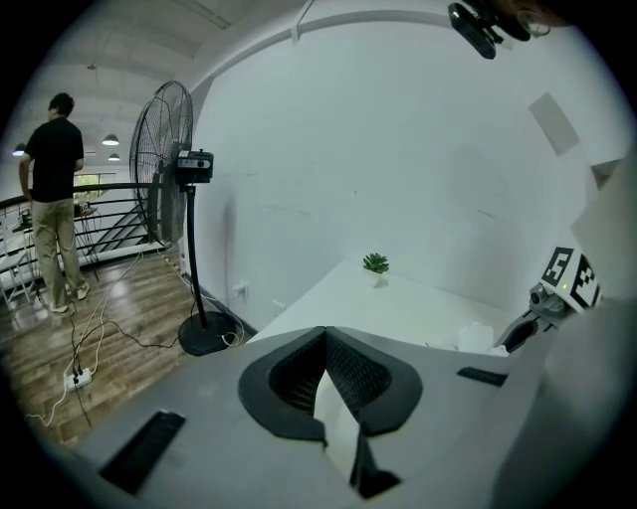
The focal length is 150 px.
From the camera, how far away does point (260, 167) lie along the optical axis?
64.5 centimetres

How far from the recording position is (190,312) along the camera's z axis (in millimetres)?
926

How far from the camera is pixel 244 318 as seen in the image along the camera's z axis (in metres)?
0.901

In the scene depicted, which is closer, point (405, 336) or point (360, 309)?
point (405, 336)

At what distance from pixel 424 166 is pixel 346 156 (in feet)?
0.892

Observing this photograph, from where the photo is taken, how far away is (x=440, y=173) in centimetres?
37.9

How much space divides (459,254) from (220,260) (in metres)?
1.237

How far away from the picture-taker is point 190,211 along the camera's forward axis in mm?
574

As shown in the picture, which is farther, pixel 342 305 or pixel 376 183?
pixel 376 183

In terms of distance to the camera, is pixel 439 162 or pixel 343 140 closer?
pixel 439 162

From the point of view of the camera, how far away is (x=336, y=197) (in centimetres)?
53.5

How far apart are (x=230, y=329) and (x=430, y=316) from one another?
1.110 m

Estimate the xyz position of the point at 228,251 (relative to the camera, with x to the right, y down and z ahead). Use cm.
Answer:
(-57.0, -1.9, 83.8)

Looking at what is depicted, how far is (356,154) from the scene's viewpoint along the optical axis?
475mm

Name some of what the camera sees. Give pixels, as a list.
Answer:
- standing person [55, 199]

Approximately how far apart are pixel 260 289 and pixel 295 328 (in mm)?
656

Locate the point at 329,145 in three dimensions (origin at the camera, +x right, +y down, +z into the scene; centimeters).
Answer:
(3.3, -41.8, 50.4)

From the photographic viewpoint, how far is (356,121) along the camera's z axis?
44.5cm
